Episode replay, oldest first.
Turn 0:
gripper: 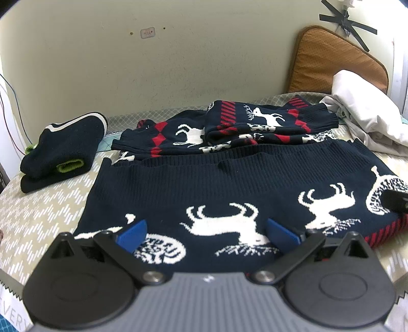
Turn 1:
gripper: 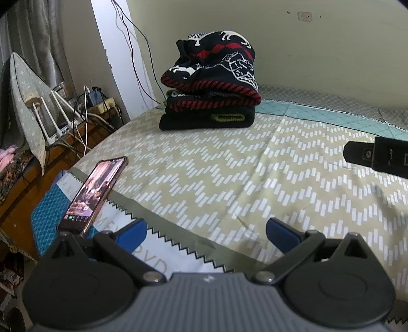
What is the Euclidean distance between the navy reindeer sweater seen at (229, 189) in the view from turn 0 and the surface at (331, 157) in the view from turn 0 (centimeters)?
About 15.0 centimeters
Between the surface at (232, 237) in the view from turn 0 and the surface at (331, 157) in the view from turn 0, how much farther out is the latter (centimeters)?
About 6.7 centimeters
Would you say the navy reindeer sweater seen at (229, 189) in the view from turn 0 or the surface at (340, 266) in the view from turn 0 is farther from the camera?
The navy reindeer sweater seen at (229, 189) in the view from turn 0
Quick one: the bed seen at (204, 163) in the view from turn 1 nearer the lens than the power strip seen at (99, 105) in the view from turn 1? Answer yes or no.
Yes
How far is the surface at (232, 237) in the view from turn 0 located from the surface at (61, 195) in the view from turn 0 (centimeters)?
About 27.2 centimeters
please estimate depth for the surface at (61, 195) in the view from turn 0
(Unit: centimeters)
About 23.8 centimeters
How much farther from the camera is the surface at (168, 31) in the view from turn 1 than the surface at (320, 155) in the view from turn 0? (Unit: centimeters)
26.0 centimeters
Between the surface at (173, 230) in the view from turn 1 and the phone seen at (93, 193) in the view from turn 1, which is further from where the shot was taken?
The phone seen at (93, 193) in the view from turn 1
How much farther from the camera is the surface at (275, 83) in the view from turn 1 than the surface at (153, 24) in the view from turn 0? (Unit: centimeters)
12.3 centimeters
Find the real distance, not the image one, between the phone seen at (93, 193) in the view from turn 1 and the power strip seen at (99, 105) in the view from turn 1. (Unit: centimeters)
About 44.7 centimeters
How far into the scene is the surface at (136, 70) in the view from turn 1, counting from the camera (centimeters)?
About 59.5 centimeters
